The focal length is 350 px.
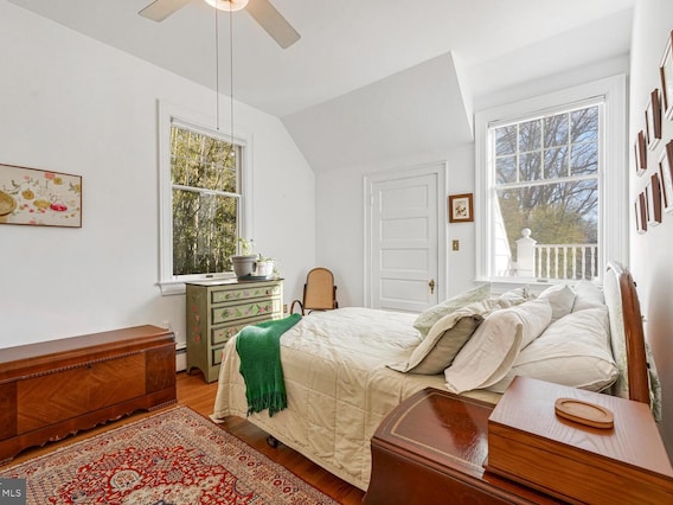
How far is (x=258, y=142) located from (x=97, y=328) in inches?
105

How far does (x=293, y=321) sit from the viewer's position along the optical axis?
2.47 metres

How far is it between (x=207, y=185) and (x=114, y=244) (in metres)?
1.18

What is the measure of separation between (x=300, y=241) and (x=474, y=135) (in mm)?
2505

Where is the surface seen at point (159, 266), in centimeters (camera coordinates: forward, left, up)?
(323, 169, -13)

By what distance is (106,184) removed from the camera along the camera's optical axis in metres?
2.88

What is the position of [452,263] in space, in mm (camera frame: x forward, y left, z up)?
(4004, -1312, -128)

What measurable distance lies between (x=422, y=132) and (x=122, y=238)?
10.8 ft

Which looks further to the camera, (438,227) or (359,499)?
(438,227)

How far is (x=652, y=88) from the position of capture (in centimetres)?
167

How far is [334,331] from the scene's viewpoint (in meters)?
2.29

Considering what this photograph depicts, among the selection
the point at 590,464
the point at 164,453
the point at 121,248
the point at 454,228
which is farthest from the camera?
the point at 454,228

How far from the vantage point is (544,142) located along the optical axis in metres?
3.63

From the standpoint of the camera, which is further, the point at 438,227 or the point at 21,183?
the point at 438,227

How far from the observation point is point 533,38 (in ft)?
9.67

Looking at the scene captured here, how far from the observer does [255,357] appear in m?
2.00

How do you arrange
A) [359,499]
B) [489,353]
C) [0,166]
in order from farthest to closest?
[0,166], [359,499], [489,353]

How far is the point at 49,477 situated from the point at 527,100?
4.72m

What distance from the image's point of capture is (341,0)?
7.97ft

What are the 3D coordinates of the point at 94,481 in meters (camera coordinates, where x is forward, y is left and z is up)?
(1.70, 1.22, -1.16)

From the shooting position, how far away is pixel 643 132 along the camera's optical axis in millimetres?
1879

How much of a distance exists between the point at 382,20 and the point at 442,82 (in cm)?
106

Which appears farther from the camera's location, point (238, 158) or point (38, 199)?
point (238, 158)
